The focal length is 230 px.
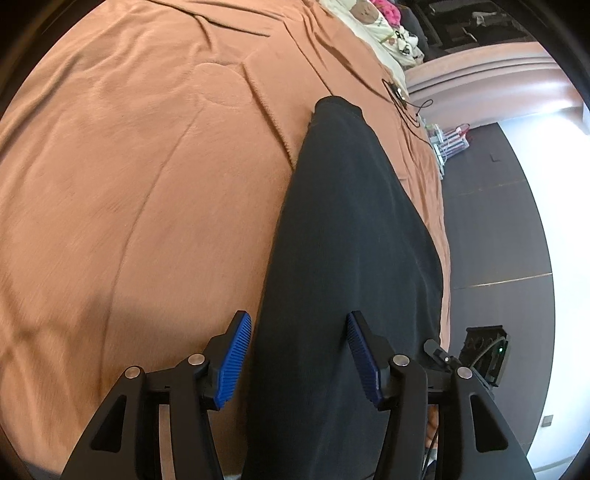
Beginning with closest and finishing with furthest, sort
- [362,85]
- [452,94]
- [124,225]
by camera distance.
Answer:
[124,225], [362,85], [452,94]

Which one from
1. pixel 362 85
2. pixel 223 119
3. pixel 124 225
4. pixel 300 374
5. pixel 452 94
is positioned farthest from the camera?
pixel 452 94

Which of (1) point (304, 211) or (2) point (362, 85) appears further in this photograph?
(2) point (362, 85)

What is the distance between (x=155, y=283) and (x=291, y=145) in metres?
0.138

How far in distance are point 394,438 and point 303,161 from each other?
0.516ft

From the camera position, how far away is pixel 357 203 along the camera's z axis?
0.529 ft

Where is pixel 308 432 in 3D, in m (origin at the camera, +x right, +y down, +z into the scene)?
(0.006, 0.092, 0.094)

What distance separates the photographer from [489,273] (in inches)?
43.76

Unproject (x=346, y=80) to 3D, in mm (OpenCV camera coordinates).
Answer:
(90, -316, 313)

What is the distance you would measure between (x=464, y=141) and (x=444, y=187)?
0.443 m

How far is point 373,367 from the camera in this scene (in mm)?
72

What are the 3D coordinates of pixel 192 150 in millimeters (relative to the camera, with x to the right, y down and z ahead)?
(-59, -60, 110)

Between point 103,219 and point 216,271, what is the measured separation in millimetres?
65

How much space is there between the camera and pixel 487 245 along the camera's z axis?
115.8cm

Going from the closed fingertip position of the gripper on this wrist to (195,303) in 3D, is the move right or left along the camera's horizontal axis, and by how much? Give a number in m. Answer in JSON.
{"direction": "left", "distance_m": 0.049}

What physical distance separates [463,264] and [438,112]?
3.810 ft

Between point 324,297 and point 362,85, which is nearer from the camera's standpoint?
point 324,297

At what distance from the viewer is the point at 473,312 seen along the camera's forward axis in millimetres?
1121

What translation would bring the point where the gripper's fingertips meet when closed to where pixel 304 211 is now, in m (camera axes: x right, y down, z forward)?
(0.005, -0.062, 0.003)

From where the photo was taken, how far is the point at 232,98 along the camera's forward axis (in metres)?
0.134

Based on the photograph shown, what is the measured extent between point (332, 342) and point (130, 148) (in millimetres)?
148

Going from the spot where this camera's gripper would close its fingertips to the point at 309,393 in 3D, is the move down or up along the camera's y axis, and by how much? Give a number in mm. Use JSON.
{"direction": "down", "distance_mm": 35}

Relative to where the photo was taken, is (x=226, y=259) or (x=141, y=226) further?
(x=226, y=259)

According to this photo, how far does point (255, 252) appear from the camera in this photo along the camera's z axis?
13.2 centimetres

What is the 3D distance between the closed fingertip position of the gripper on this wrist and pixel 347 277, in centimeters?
3.8

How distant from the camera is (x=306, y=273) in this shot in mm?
121

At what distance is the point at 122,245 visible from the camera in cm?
8.1
